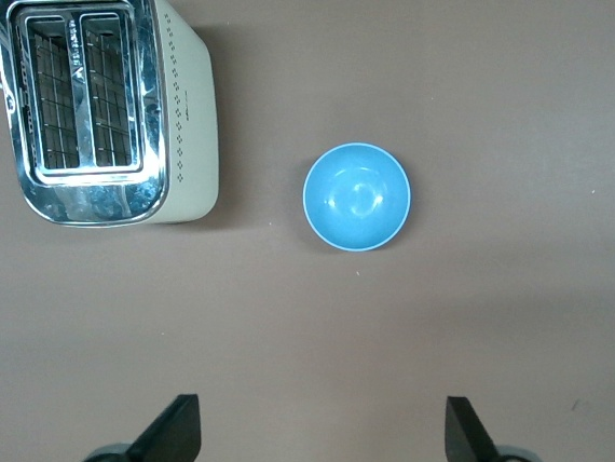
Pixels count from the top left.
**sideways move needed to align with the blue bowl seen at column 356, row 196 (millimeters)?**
right: 20mm

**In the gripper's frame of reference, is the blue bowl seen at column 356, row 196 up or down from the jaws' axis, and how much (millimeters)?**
up: 116mm

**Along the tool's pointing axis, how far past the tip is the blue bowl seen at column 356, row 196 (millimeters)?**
409mm

